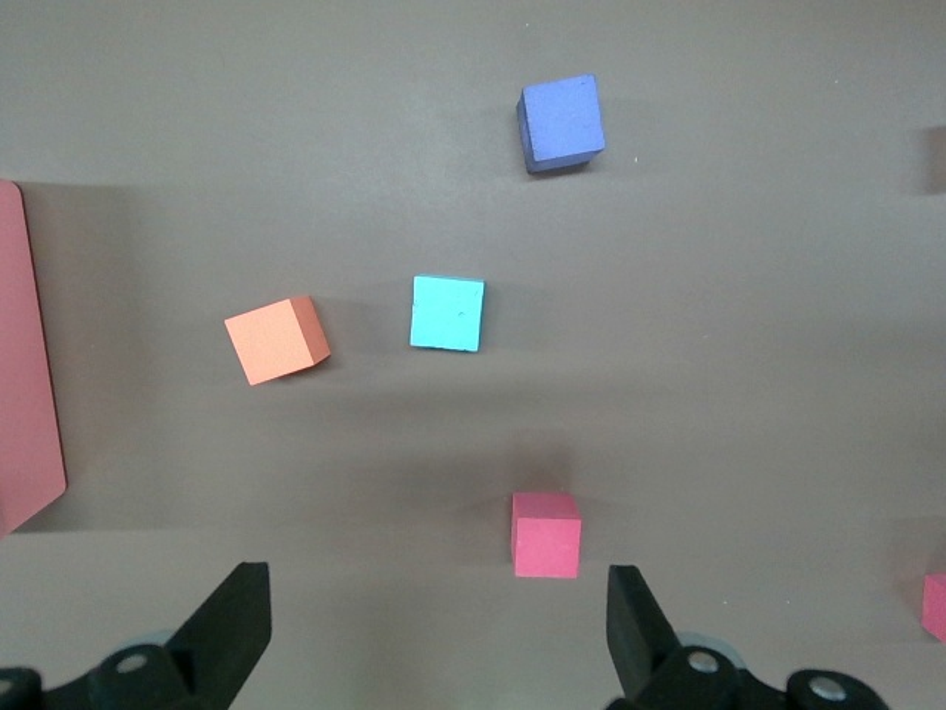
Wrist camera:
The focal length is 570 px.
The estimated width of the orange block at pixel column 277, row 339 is 2.9 inches.
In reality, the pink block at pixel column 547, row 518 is 2.4 inches wide.
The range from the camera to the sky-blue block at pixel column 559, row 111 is 18.0 inches.
